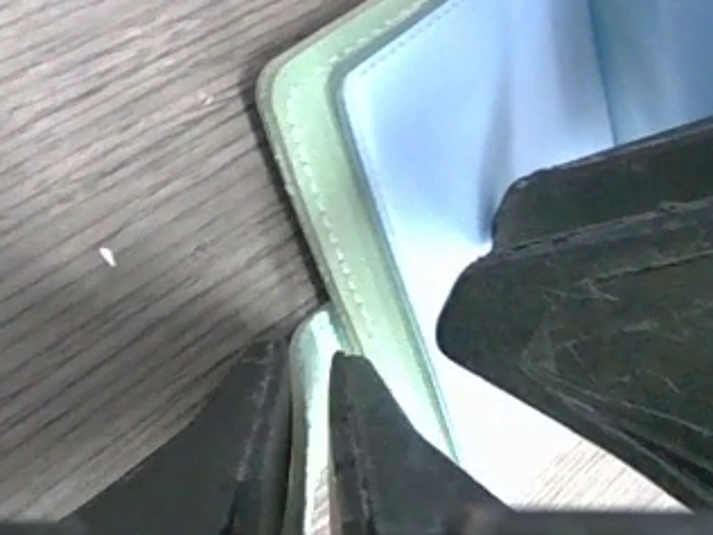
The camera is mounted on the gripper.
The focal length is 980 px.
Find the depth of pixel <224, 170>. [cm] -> Pixel <224, 170> sits about 13.8 cm away.
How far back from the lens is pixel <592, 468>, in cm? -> Somewhere near 22.9 cm.
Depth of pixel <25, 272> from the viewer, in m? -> Estimated at 0.121 m.
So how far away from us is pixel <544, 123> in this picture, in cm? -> 17.3 cm or so.
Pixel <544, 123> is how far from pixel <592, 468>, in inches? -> I get 3.7 in.
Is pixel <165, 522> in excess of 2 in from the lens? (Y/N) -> Y.
